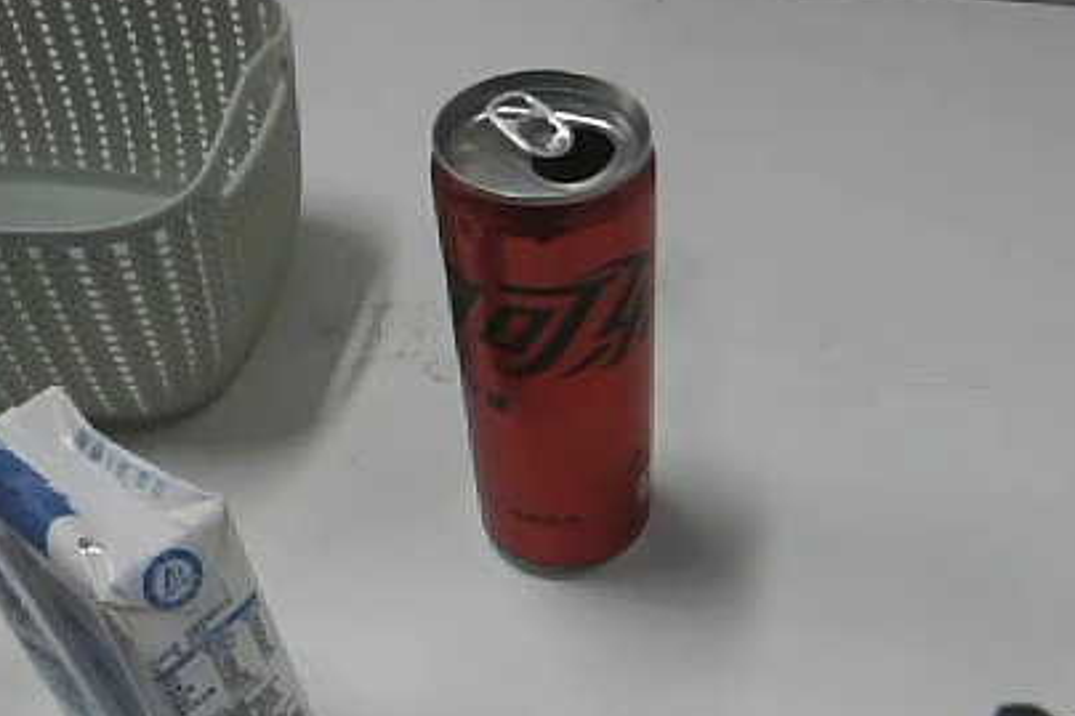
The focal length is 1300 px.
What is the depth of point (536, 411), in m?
0.345
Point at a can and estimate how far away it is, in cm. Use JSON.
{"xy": [538, 153], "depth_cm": 30.3}
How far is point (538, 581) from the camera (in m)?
0.401
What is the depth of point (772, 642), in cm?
38.7
